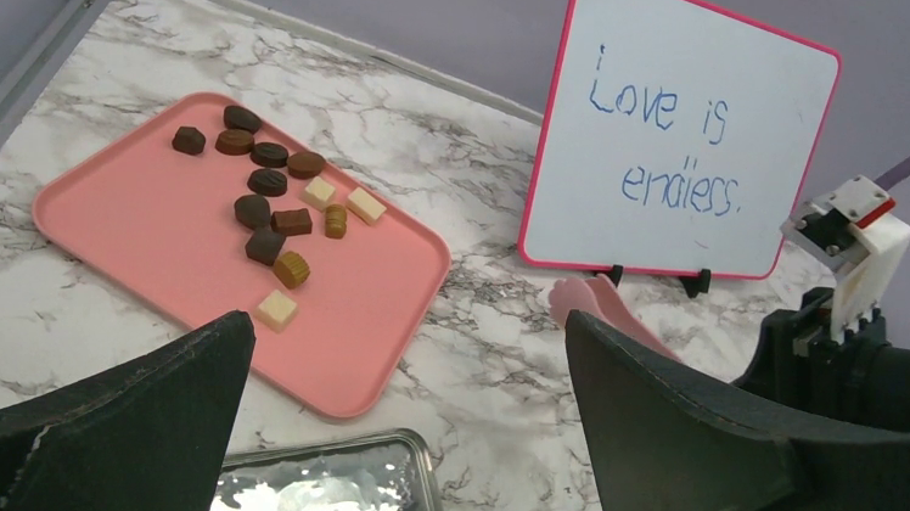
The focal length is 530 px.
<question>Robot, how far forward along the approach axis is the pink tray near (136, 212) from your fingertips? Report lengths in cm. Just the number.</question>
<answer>22.7</answer>
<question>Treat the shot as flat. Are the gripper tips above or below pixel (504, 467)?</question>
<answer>above</answer>
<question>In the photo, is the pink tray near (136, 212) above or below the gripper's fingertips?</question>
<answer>above</answer>
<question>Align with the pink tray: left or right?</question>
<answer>left</answer>
